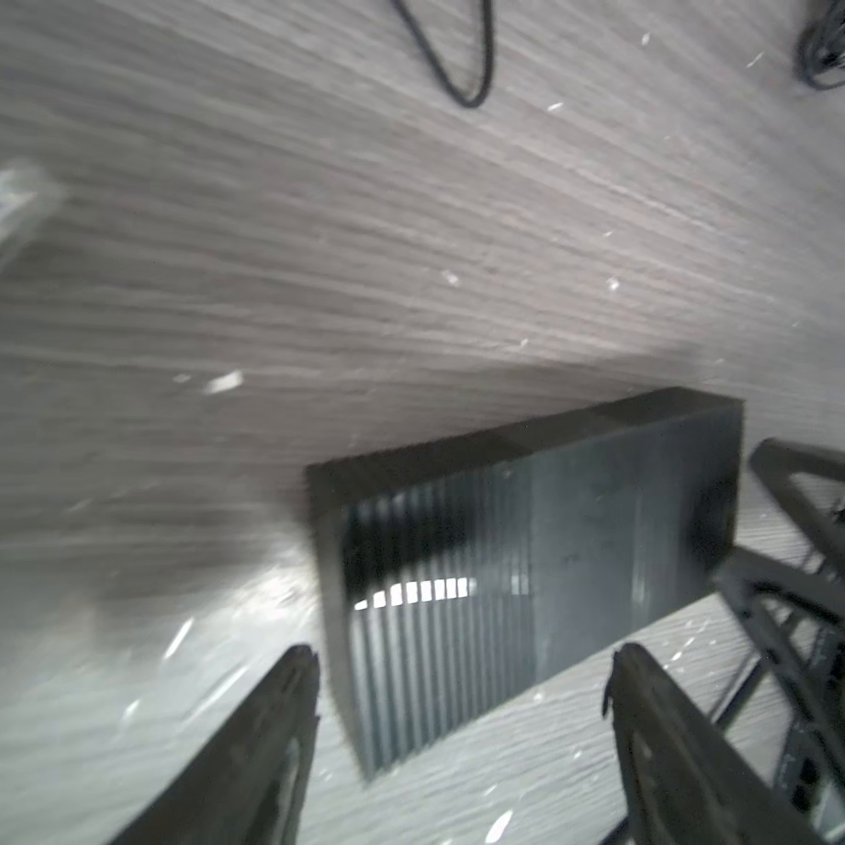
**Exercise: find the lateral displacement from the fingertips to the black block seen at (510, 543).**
Right: 1.4 cm.

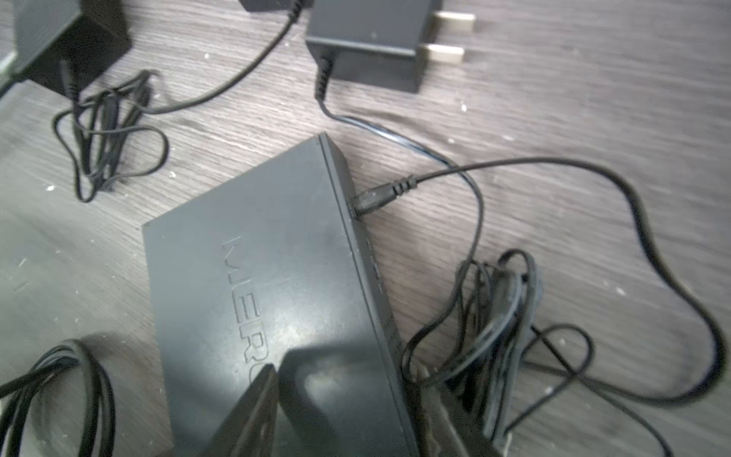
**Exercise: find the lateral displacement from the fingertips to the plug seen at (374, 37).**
Right: 1.2 cm.

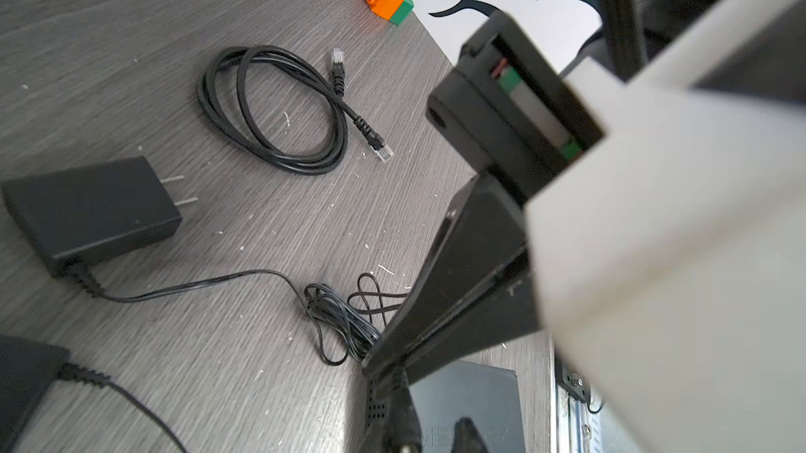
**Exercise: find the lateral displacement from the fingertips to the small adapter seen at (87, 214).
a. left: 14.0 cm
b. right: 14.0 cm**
a

